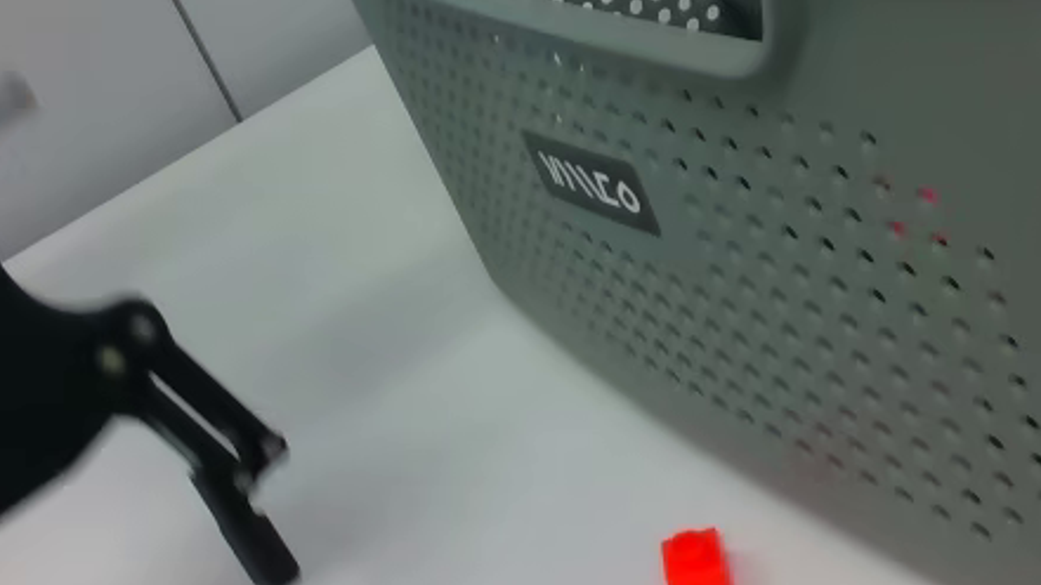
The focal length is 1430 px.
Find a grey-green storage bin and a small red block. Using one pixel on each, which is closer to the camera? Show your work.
Grey-green storage bin: at (853, 244), depth ≈ 28.3 cm
Small red block: at (695, 562), depth ≈ 37.7 cm
Compare the depths: 28.3 < 37.7
Answer: grey-green storage bin
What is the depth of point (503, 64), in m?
0.370
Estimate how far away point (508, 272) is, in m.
0.485
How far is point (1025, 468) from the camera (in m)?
0.282
